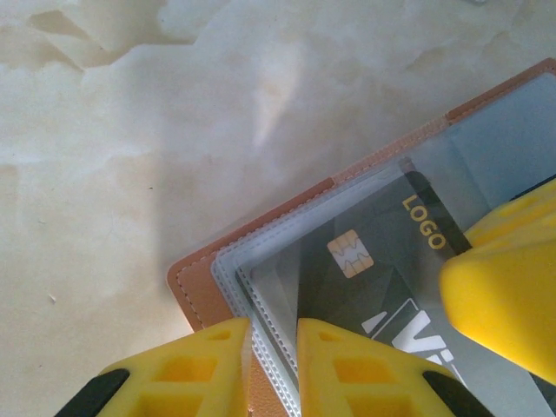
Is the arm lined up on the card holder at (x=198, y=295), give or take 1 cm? No
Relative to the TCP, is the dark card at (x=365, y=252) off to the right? Yes
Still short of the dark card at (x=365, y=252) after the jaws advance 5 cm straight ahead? No
